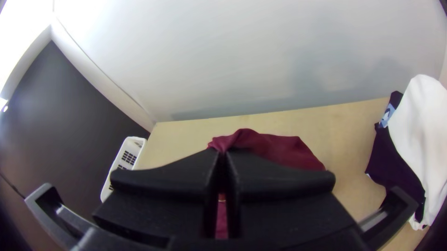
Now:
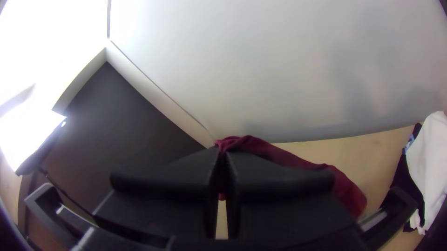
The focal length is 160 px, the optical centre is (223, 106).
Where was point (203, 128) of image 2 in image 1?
[140, 107]
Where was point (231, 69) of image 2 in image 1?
[158, 32]
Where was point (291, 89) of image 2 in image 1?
[225, 51]
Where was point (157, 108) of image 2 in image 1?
[96, 89]
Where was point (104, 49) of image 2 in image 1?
[49, 27]
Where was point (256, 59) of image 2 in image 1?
[183, 15]
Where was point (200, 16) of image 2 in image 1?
out of view
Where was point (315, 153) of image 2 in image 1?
[256, 128]
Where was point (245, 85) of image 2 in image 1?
[173, 50]
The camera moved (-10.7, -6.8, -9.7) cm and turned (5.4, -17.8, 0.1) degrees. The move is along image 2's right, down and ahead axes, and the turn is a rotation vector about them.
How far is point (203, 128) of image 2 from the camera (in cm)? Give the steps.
Same point in image 1: (140, 107)
Lens distortion: too large to triangulate
Estimated depth ~ 144.5 cm
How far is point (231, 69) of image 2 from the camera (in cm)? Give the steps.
Same point in image 1: (158, 32)
Lens distortion: too large to triangulate
Estimated depth ~ 69.5 cm
